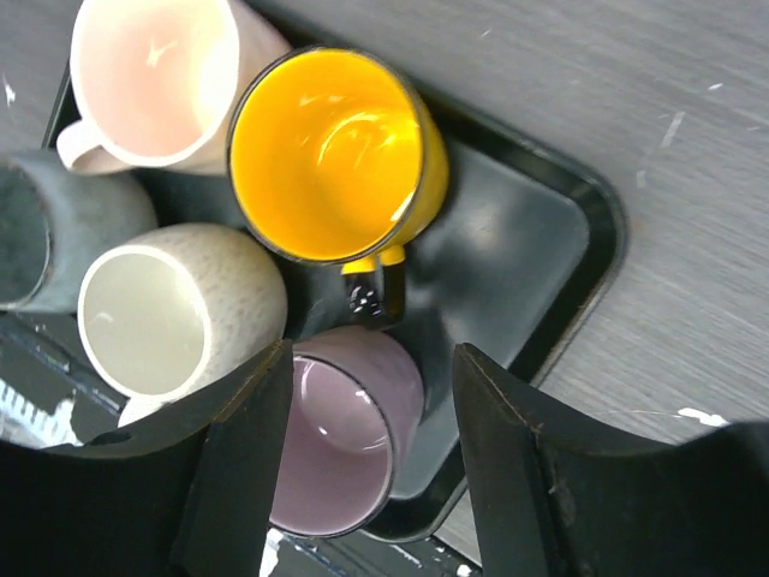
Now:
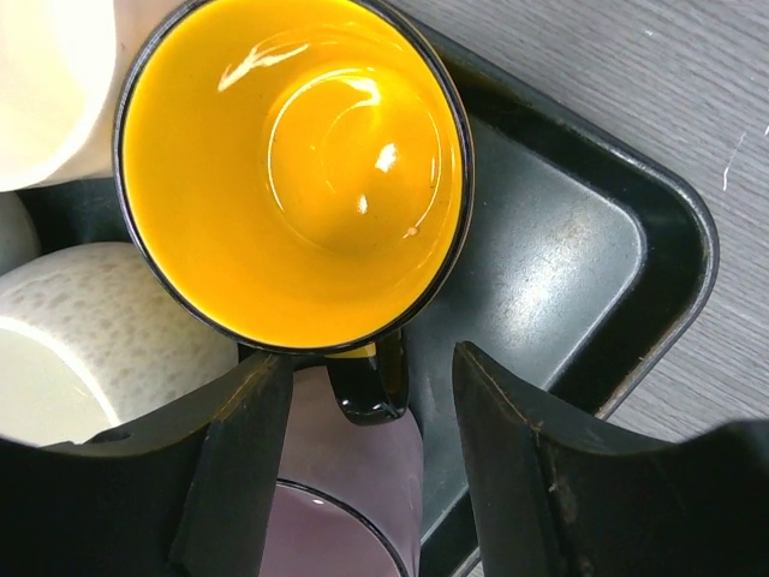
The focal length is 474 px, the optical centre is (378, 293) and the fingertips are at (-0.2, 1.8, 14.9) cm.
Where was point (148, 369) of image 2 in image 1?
[228, 290]
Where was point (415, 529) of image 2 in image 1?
[408, 424]
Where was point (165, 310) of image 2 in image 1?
[241, 260]
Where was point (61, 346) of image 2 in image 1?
[177, 264]
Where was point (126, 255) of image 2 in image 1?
[219, 226]
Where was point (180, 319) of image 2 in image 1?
[250, 267]
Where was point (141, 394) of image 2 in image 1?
[222, 304]
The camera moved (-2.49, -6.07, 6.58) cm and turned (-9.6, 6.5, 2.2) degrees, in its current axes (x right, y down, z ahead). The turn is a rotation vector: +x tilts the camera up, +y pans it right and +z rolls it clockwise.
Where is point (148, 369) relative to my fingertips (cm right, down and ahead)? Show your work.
Match in image 1: (228, 290)
Lens distortion: small
Corrected for the turn = (228, 290) rotated by (9.6, -6.5, -2.2) degrees = (162, 215)
Shift in y = 215 − 369 = -154 px
Pixels from centre = 215 − 293 = -78 px
Depth = (focal length × move down − pixels from centre × move ahead) / shift = (474 × (-6.07) − (-78) × 6.58) / (-154) = (-2877.18 − (-513.24)) / (-154) = -2363.94 / (-154) = 15.4 cm
Right of the camera = (x − centre x) × depth / focal length = (148 − 378) × 15.4 / 474 = -7.5 cm
Down from the camera = (y − centre y) × depth / focal length = (369 − 293) × 15.4 / 474 = 2.5 cm
Offset = (right, down, depth) − fingertips = (-7.5, 2.5, 15.4) − (-0.2, 1.8, 14.9) = (-7.3, 0.7, 0.5) cm
Between the fingers? no
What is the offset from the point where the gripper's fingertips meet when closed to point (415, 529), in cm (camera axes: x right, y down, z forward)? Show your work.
Match in image 1: (408, 424)
Lens distortion: small
Corrected for the turn = (408, 424) rotated by (9.6, -6.5, -2.2) degrees = (357, 341)
Shift in y = 341 − 529 = -188 px
Pixels from centre = 341 − 293 = 48 px
Depth = (focal length × move down − pixels from centre × move ahead) / shift = (474 × (-6.07) − 48 × 6.58) / (-188) = (-2877.18 − 315.84) / (-188) = -3193.02 / (-188) = 17.0 cm
Right of the camera = (x − centre x) × depth / focal length = (415 − 378) × 17.0 / 474 = 1.3 cm
Down from the camera = (y − centre y) × depth / focal length = (529 − 293) × 17.0 / 474 = 8.5 cm
Offset = (right, down, depth) − fingertips = (1.3, 8.5, 17.0) − (-0.2, 1.8, 14.9) = (1.5, 6.7, 2.1) cm
Between the fingers? no
